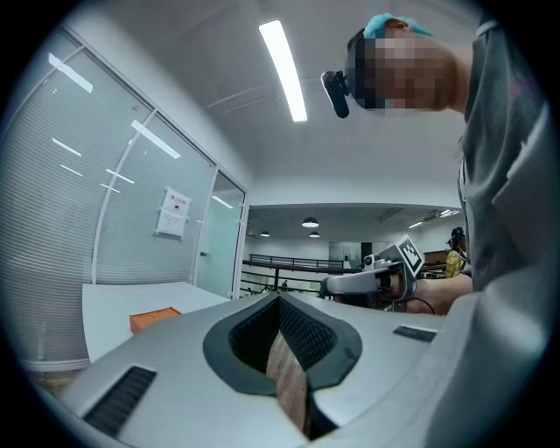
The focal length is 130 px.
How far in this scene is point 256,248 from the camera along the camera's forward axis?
20.090 feet

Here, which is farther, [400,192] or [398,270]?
[400,192]

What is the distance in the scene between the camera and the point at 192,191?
1.42 metres

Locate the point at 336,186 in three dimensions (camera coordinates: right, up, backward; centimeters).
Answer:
(107.6, 70.3, -233.3)

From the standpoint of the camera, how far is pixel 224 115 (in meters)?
1.77

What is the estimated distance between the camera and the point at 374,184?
7.001ft

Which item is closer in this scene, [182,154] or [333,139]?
[182,154]

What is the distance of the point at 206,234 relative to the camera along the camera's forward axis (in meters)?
1.73

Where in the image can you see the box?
[155, 320]

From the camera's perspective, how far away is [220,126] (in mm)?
1744

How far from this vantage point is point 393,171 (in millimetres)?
2063

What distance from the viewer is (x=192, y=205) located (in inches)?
55.97

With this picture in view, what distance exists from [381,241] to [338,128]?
17.227 ft

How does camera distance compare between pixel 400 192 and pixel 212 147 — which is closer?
pixel 212 147

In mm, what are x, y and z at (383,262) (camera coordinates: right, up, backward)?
(179, -66, -188)

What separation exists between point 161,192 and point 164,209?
0.561 ft

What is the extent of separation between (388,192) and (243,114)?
3.10 m

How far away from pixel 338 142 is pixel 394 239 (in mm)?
5331
